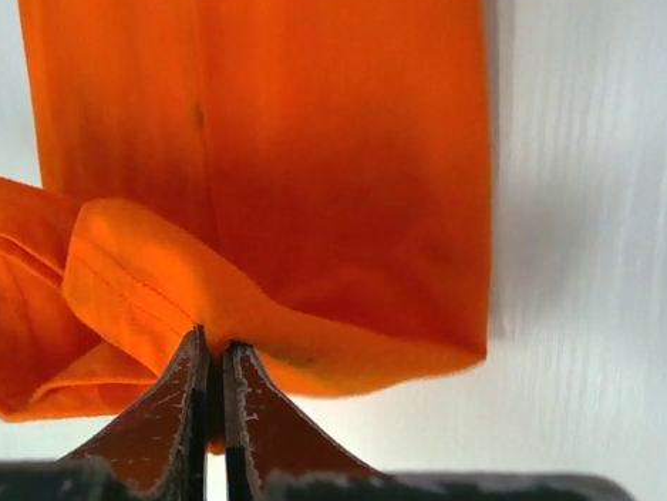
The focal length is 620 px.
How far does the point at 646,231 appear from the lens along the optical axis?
0.552 ft

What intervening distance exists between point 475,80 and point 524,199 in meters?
0.036

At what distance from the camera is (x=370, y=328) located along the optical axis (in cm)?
20.0

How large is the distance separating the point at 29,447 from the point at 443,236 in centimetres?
31.0

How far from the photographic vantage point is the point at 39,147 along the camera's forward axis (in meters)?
0.284

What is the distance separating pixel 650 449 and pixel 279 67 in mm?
155

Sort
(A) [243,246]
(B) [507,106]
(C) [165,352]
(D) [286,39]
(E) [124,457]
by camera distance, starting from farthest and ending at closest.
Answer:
(A) [243,246] > (D) [286,39] > (B) [507,106] > (C) [165,352] > (E) [124,457]

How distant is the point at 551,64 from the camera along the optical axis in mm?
170

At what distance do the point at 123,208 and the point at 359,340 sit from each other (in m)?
0.075

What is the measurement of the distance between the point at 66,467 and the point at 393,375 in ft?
0.498

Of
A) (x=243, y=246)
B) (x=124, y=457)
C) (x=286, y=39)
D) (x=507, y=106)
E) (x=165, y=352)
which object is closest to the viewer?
(x=124, y=457)

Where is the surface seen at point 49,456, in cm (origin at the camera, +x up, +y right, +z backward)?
(-12.6, -17.3, -35.2)

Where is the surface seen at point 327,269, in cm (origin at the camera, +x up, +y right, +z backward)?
(-0.6, -0.3, -20.8)

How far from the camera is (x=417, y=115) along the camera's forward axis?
186mm

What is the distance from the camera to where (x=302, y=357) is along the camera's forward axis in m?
0.151

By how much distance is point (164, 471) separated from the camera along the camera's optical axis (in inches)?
2.63

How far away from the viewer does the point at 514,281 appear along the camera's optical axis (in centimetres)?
18.7

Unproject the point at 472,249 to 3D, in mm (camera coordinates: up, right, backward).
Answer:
(0, 40, -188)

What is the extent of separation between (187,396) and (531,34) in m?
0.132

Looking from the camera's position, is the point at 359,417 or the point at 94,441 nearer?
the point at 94,441

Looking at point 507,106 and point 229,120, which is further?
point 229,120

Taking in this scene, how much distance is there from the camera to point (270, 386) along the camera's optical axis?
0.340 feet

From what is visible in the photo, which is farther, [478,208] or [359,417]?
[359,417]
